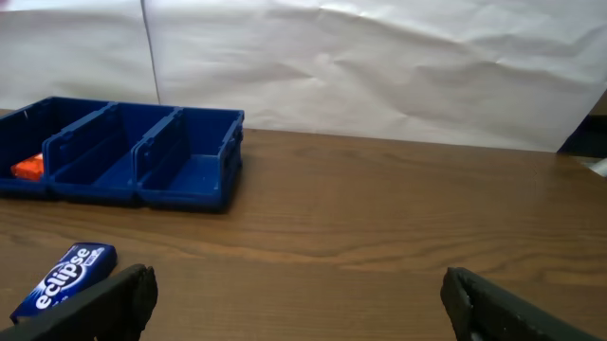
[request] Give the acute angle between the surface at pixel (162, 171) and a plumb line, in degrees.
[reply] 3
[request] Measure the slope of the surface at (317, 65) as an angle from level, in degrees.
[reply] 89
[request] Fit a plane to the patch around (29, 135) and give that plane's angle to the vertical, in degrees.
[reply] 3
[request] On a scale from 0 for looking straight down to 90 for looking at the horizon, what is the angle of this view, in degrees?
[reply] 60
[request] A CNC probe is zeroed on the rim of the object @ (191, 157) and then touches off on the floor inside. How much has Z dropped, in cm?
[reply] 8.0
